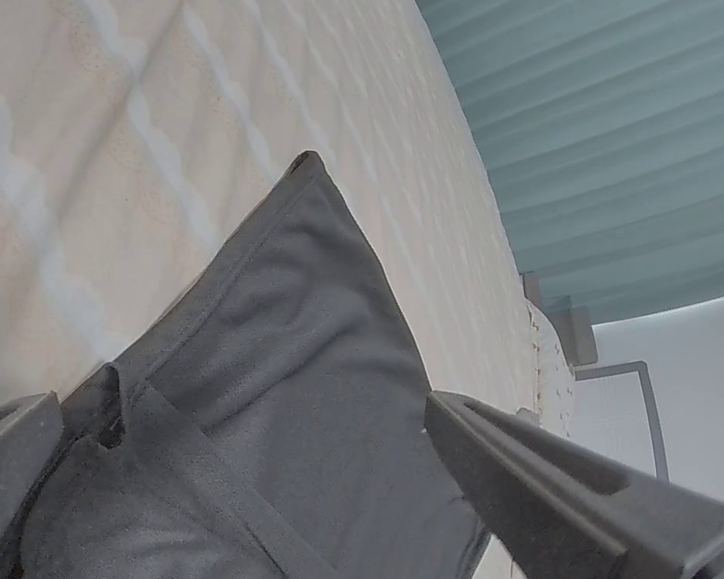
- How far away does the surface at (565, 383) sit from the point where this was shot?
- Approx. 5.0 ft
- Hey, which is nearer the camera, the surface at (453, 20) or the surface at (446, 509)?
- The surface at (446, 509)
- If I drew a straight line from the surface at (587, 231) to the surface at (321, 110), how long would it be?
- Approx. 5.6 ft
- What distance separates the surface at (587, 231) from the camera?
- Approx. 5.6 ft
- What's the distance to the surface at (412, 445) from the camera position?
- Approx. 1.2 ft
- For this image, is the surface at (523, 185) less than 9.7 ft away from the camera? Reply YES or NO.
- YES
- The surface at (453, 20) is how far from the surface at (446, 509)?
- Approx. 4.9 ft
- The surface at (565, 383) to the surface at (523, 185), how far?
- Approx. 2.5 ft
